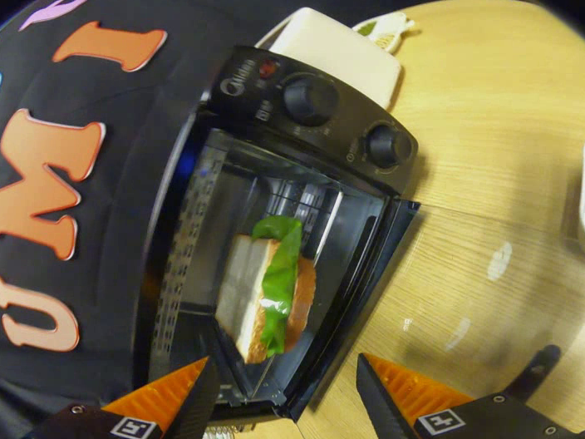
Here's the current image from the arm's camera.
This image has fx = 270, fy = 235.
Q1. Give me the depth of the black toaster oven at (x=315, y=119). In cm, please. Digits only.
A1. 14.6

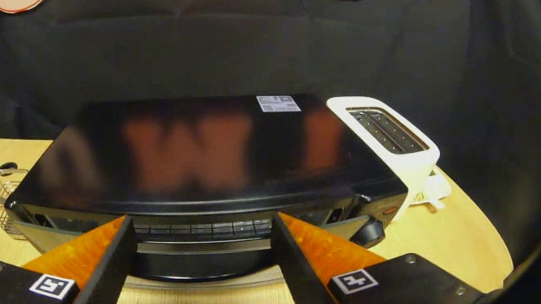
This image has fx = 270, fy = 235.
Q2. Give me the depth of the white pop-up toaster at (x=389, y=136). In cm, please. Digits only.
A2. 36.0

